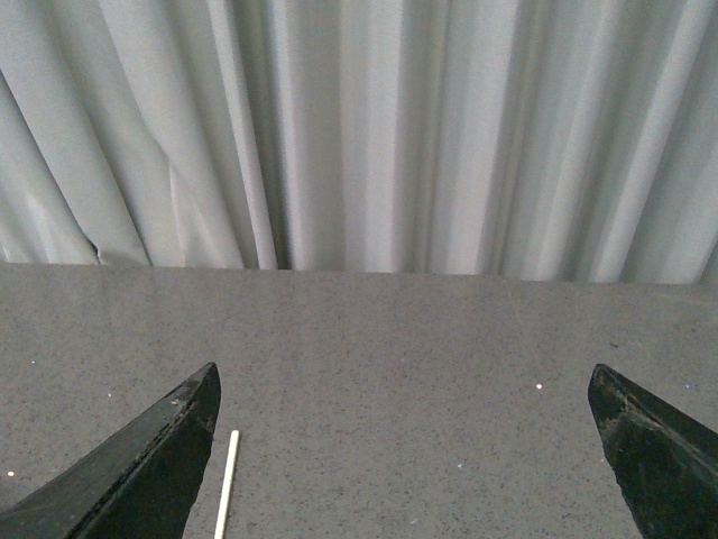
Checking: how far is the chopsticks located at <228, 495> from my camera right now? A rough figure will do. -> The chopsticks located at <228, 495> lies at roughly 38 cm from the camera.
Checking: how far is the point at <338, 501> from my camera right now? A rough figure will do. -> The point at <338, 501> lies at roughly 38 cm from the camera.
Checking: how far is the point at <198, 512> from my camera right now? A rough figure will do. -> The point at <198, 512> lies at roughly 37 cm from the camera.
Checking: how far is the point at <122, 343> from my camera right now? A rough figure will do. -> The point at <122, 343> lies at roughly 55 cm from the camera.
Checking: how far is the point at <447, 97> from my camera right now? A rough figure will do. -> The point at <447, 97> lies at roughly 61 cm from the camera.
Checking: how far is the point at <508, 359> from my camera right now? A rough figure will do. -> The point at <508, 359> lies at roughly 53 cm from the camera.
